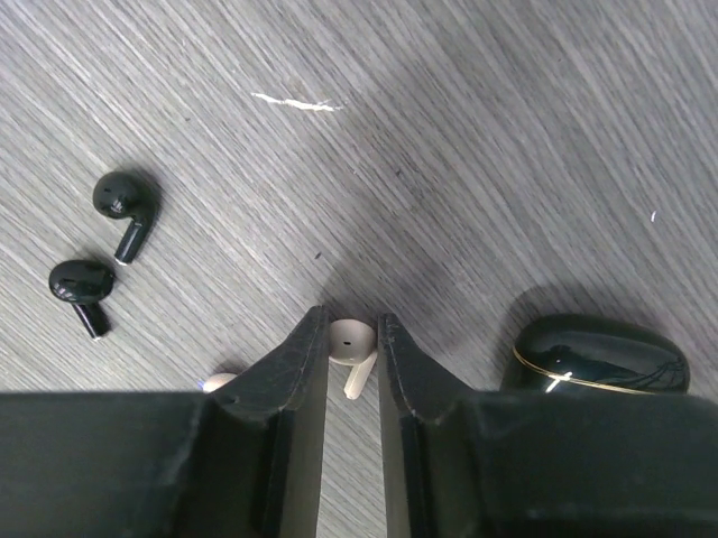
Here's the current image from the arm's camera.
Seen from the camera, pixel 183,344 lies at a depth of 16.1 centimeters.
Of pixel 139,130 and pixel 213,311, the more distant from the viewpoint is pixel 213,311.
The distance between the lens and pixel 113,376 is 16.8 centimeters.
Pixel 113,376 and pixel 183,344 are 3.4 centimeters apart.
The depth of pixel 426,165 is 13.2 centimeters.
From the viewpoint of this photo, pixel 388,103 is 12.6 centimeters away.
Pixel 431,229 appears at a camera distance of 13.9 centimeters.
